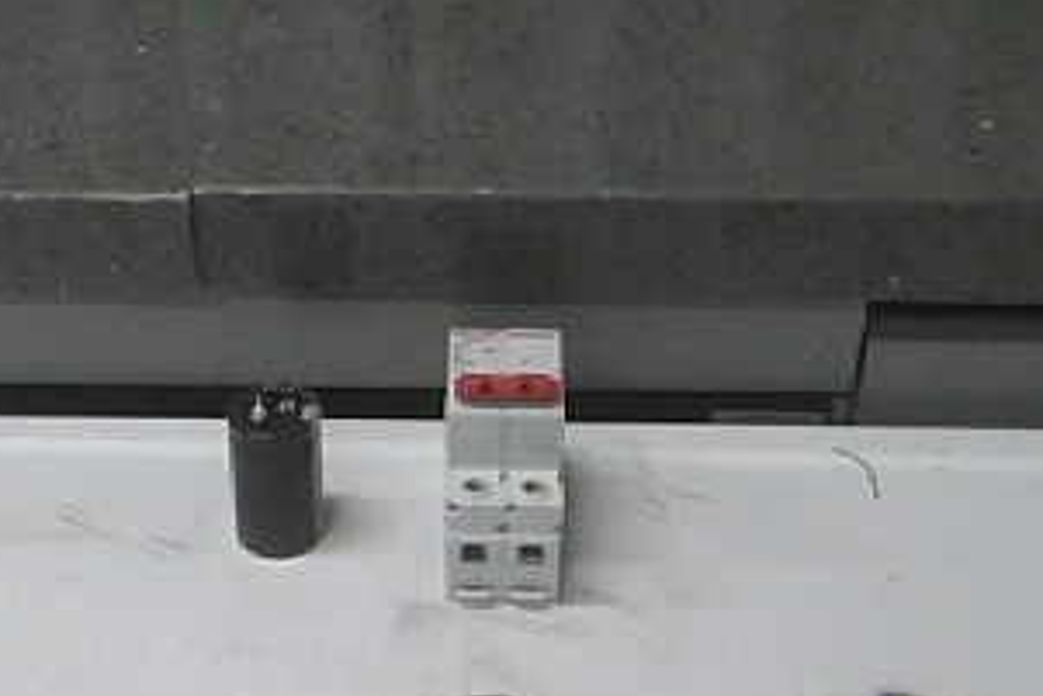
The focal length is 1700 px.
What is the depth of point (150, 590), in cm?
54.2
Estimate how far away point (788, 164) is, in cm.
55.2
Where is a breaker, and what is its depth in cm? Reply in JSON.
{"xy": [504, 372], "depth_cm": 50.8}
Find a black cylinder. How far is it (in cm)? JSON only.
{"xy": [272, 417], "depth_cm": 52.8}
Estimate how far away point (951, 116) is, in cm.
57.2
